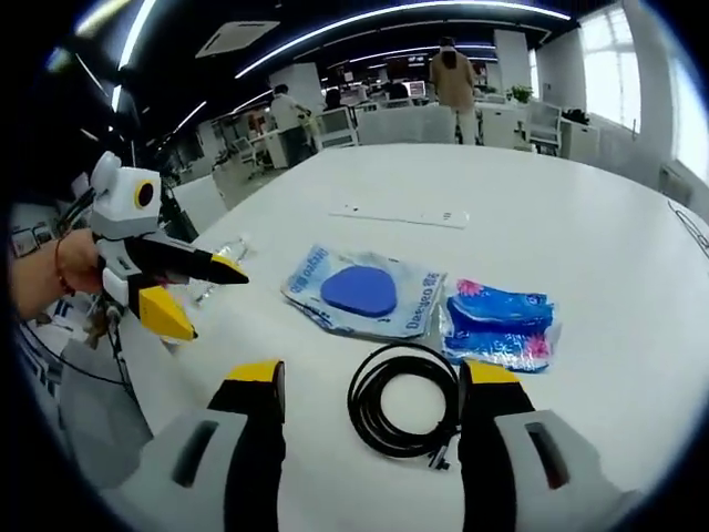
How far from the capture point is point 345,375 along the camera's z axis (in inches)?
9.14

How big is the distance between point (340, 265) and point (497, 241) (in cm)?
26.1

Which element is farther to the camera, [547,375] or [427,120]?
[427,120]

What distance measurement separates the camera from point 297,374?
24.0 centimetres

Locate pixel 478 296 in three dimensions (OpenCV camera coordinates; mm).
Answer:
(137, 47, 265)

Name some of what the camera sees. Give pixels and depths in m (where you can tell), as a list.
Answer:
- blue packet (501, 321): 0.213 m
- cable (404, 410)

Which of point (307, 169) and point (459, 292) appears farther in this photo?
point (307, 169)

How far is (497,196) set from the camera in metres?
0.453

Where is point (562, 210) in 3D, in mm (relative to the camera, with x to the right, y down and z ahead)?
(433, -108, 377)

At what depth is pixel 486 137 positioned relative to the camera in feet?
7.584

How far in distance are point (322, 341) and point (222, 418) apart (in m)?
0.226

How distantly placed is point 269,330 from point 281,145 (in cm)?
406.0

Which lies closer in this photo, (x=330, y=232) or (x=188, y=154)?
(x=330, y=232)

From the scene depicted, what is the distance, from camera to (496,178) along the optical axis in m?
0.526

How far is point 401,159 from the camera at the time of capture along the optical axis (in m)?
0.749

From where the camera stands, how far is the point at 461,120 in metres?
2.118

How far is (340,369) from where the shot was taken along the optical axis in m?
0.238

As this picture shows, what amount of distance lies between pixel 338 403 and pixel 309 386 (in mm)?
40
